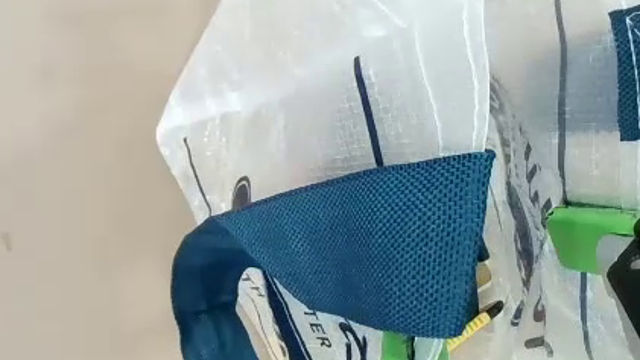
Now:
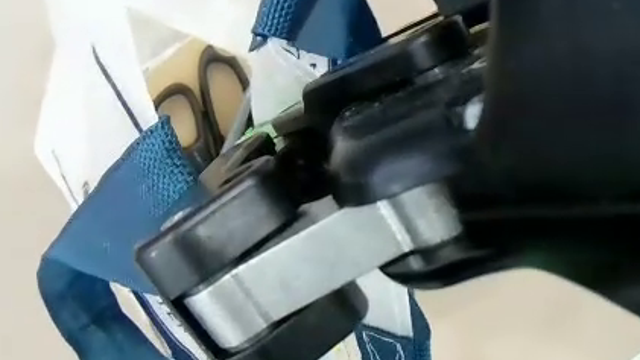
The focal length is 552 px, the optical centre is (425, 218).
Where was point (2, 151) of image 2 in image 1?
[79, 168]
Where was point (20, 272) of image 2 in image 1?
[76, 295]
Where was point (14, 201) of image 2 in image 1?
[83, 222]
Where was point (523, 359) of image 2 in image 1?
out of view
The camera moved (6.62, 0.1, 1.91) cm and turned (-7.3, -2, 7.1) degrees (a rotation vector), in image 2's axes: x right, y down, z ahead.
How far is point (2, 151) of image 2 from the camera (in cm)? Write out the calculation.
Same point in image 1: (79, 168)
Lens distortion: too large to triangulate
Estimated depth ~ 28.9 cm
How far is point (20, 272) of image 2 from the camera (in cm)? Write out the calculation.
Same point in image 1: (76, 295)
Lens distortion: too large to triangulate
Estimated depth ~ 31.5 cm
